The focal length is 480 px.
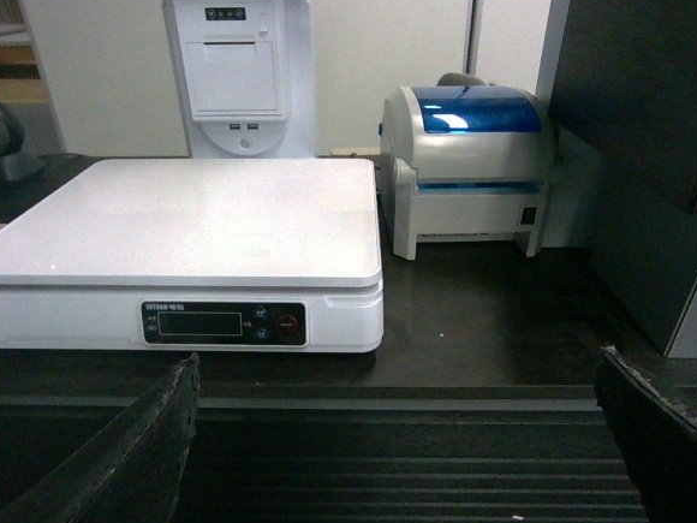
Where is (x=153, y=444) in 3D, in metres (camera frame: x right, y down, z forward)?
(-0.032, 0.030, 0.079)

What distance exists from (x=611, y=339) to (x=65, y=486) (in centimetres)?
47.2

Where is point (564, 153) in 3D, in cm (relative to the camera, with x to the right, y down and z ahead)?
(23.0, -11.6, 52.0)

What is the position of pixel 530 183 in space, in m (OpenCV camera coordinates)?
(0.198, -0.085, 0.531)

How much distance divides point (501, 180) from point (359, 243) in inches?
7.80

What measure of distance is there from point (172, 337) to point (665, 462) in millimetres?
365

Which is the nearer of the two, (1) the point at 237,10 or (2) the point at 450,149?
(2) the point at 450,149

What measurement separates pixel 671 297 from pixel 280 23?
50.2 centimetres

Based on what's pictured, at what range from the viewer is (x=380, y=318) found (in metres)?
0.402

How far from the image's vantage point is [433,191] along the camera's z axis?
0.526 m

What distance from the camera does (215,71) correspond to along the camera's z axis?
23.65 inches

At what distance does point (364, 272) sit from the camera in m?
0.381

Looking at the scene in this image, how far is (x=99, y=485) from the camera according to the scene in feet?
0.219

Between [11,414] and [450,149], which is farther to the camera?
[450,149]

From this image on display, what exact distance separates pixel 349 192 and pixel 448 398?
0.236 metres

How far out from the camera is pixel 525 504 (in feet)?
1.509

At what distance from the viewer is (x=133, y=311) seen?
15.21 inches

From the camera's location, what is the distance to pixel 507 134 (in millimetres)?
507

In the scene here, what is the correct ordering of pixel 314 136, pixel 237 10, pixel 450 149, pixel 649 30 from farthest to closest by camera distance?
pixel 314 136 > pixel 237 10 > pixel 450 149 > pixel 649 30

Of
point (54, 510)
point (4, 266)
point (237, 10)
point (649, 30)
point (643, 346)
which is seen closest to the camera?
point (54, 510)

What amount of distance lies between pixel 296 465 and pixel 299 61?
482 mm

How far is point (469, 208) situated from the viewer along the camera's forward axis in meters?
0.535

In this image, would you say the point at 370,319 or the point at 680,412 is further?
the point at 370,319
